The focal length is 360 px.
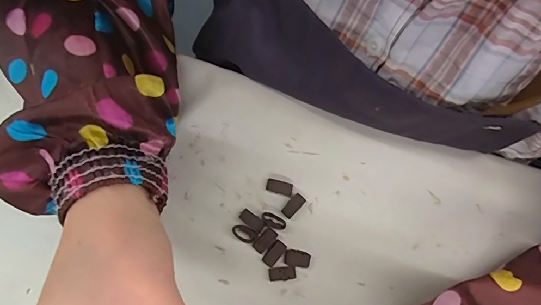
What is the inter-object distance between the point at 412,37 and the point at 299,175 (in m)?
0.131

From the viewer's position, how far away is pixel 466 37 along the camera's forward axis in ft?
0.728

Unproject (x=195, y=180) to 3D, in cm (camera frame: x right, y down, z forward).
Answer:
(-6.2, 2.3, 30.0)

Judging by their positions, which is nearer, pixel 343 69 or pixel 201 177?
pixel 343 69

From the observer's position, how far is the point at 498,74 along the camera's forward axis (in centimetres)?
22.3

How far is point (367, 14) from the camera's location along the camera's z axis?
252 millimetres

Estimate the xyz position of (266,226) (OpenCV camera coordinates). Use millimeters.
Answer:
(-3, 58, 287)

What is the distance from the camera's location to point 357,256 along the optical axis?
28.6cm

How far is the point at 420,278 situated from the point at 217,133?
19.7 centimetres

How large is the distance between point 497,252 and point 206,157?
246 mm

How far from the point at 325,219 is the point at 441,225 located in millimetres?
92

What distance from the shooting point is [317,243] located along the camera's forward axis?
288 millimetres

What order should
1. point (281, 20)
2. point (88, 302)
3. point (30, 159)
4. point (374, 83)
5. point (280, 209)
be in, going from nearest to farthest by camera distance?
point (88, 302), point (30, 159), point (374, 83), point (281, 20), point (280, 209)

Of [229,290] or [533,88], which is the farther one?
[229,290]

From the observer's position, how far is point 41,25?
9.27 inches

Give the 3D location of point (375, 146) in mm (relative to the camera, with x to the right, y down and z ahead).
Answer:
(87, -5, 302)

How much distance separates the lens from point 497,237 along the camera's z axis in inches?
11.40

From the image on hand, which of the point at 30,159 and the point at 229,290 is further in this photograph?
the point at 229,290

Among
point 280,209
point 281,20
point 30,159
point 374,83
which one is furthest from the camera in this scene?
point 280,209

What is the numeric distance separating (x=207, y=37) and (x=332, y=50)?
12.7cm

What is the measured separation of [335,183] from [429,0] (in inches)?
5.81

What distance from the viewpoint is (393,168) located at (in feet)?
0.980

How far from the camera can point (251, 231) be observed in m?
0.286
